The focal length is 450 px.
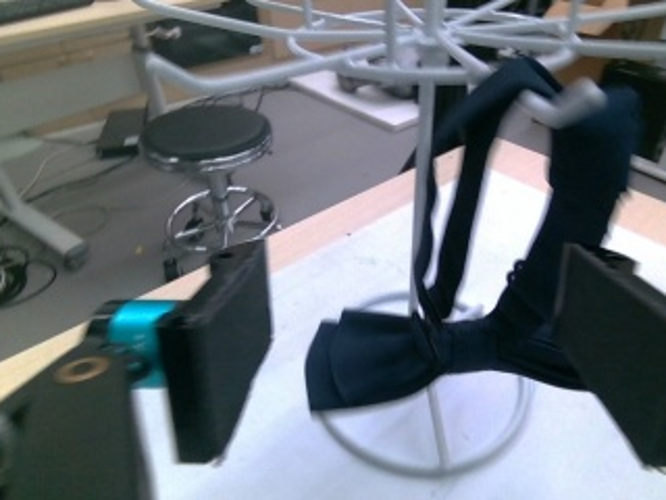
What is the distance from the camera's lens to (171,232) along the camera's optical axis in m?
1.470

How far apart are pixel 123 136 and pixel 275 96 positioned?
32.50 inches

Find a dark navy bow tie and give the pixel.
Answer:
(371, 361)

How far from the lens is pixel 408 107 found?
2.234 metres

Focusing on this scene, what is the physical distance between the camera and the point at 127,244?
1508mm

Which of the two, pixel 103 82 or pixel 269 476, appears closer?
pixel 269 476

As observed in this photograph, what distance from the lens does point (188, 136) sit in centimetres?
109.9

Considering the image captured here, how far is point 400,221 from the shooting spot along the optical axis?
1.364ft

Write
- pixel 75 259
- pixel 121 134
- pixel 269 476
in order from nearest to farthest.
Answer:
pixel 269 476
pixel 75 259
pixel 121 134

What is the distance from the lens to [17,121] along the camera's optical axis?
4.826 ft

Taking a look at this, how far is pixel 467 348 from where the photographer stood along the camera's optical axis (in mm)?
191

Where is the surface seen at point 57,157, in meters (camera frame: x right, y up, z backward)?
(-1.164, 0.394, -2.011)

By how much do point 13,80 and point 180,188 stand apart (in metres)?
0.574

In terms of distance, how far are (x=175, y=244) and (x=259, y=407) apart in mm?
1242

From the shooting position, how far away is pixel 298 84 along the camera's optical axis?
100.01 inches

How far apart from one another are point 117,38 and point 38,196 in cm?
64.9

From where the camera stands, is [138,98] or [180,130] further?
[138,98]

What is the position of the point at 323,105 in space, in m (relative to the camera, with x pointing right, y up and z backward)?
(-0.044, 0.757, -2.375)
